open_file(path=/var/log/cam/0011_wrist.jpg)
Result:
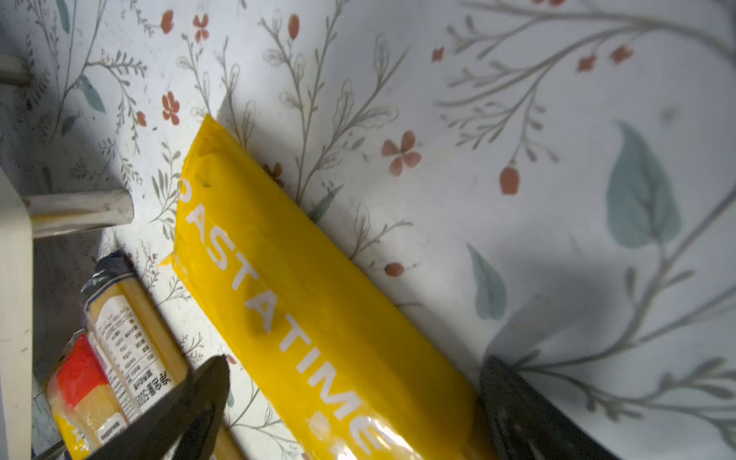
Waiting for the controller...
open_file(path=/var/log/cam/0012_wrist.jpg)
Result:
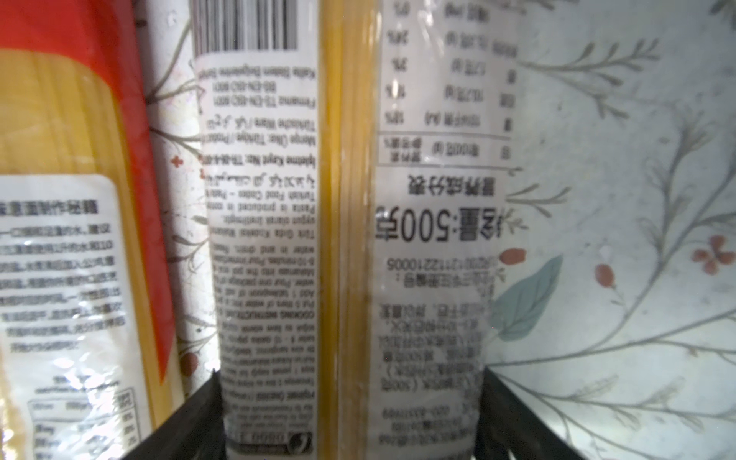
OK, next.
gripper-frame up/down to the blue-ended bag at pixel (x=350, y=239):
5.5 centimeters up
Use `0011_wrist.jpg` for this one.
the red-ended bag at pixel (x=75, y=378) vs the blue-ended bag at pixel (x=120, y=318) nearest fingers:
the blue-ended bag
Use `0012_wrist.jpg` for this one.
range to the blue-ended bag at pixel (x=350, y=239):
6.5 centimeters
